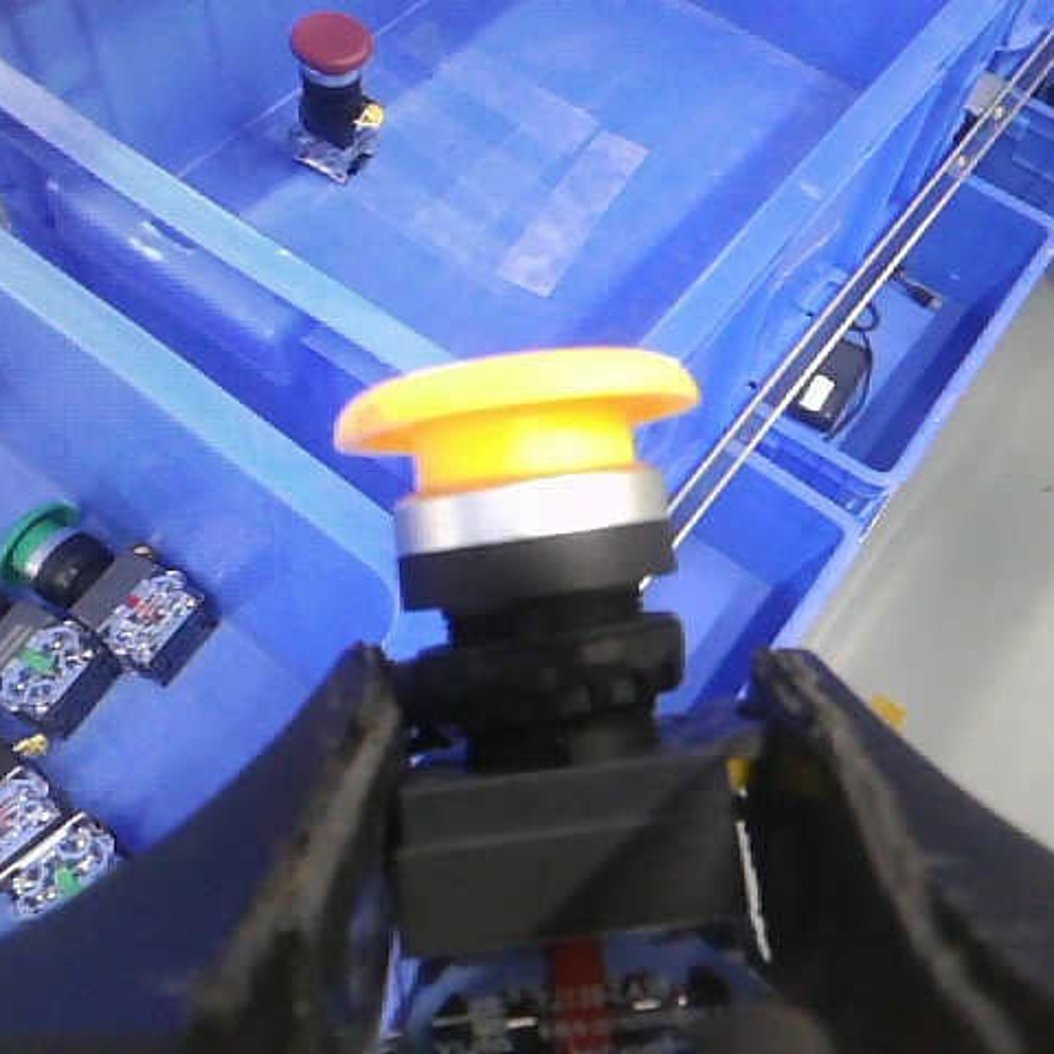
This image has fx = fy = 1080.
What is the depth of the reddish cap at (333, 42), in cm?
51.4
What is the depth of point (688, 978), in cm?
10.1
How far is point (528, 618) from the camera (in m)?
0.11
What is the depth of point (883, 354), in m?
1.31
